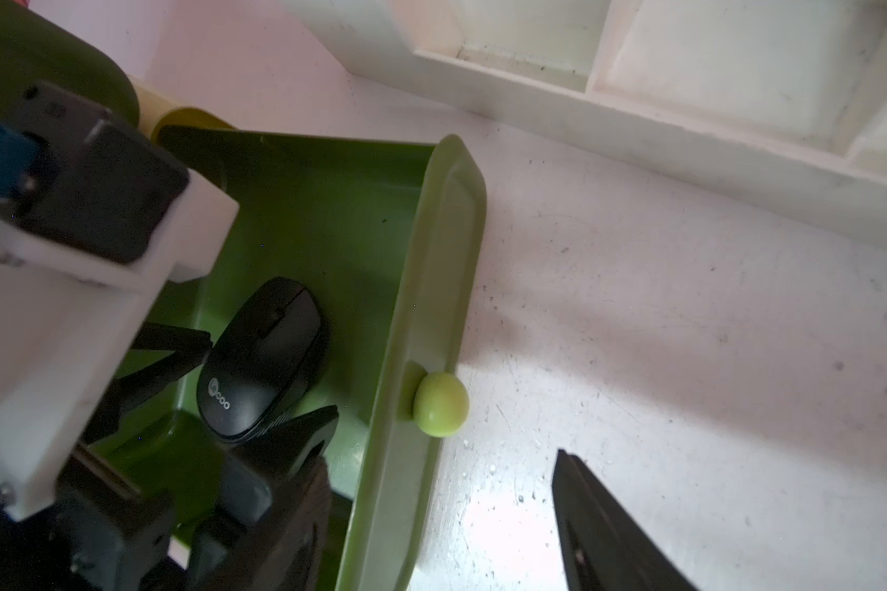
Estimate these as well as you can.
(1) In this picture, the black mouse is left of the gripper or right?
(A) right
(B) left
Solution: (B)
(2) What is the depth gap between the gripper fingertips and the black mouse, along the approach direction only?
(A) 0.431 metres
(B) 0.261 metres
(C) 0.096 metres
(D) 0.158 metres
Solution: (C)
